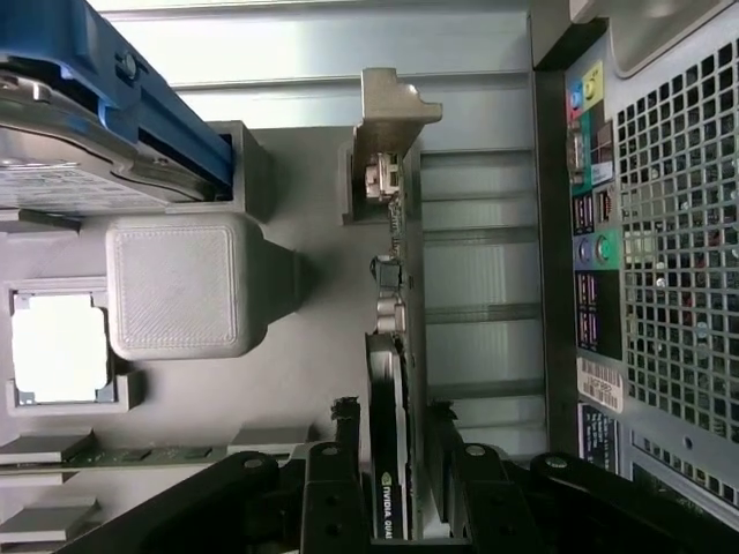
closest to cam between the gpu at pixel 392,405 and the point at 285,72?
gpu at pixel 392,405
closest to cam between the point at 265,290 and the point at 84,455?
point at 265,290
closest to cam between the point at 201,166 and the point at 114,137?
point at 114,137
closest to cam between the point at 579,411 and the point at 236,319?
point at 236,319
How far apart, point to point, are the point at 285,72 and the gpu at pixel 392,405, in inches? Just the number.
6.9
